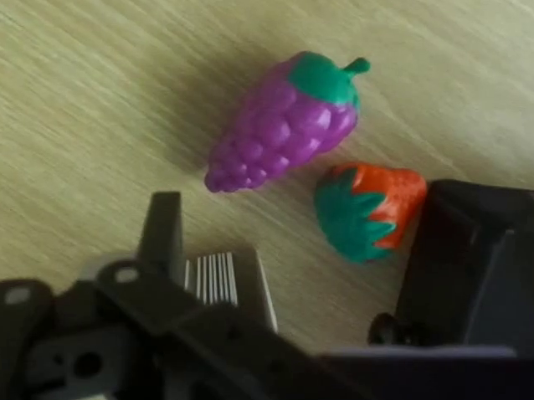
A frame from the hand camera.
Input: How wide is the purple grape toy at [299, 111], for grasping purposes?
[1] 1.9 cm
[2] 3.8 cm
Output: [2] 3.8 cm
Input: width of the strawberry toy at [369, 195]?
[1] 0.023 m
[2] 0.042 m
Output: [2] 0.042 m
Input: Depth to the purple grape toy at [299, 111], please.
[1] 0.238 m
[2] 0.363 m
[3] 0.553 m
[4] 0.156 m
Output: [1] 0.238 m
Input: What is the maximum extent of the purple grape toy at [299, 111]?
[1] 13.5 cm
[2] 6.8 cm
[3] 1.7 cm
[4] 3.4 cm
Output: [2] 6.8 cm
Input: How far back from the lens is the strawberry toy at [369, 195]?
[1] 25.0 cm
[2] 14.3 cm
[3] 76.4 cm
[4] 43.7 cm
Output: [1] 25.0 cm
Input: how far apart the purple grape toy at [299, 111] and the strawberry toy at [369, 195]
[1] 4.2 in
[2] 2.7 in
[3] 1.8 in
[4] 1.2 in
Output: [3] 1.8 in
